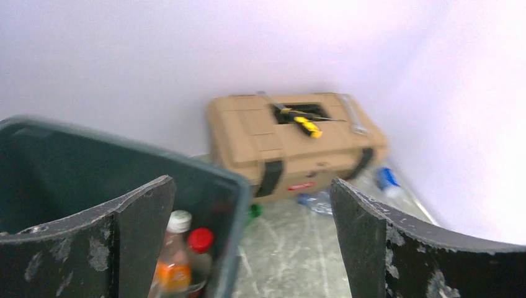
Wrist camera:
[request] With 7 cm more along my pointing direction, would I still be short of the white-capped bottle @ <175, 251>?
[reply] No
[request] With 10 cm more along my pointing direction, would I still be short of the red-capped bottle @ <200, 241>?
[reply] No
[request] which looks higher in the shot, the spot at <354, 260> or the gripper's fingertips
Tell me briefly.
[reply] In the shot, the gripper's fingertips appear higher than the spot at <354, 260>.
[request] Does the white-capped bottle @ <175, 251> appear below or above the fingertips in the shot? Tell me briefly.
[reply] The white-capped bottle @ <175, 251> appears below the fingertips in the shot.
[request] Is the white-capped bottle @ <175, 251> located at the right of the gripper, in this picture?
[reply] No
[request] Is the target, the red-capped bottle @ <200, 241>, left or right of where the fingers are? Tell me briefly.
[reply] Horizontally, the red-capped bottle @ <200, 241> is offset from the gripper to the left.
